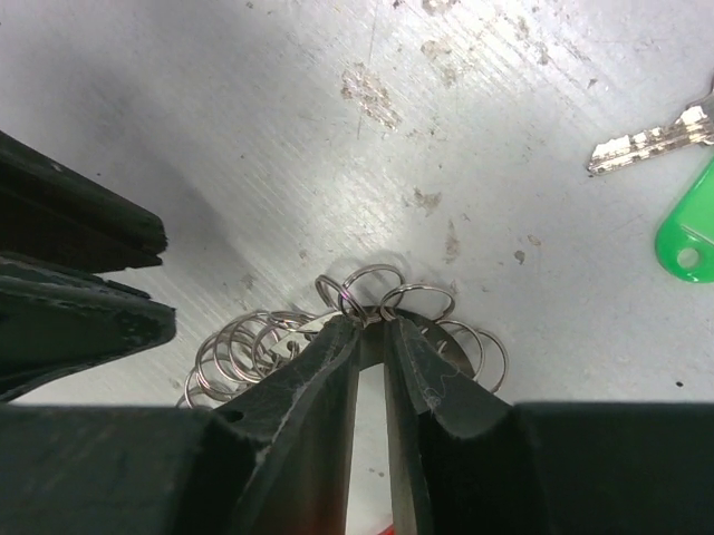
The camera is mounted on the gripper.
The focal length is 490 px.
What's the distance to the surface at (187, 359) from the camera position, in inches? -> 7 in
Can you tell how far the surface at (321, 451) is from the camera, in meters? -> 0.09 m
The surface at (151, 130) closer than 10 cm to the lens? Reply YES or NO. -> NO
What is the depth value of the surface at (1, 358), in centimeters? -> 10 cm
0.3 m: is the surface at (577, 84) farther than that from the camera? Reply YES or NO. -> NO
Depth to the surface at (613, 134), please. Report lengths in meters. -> 0.13 m
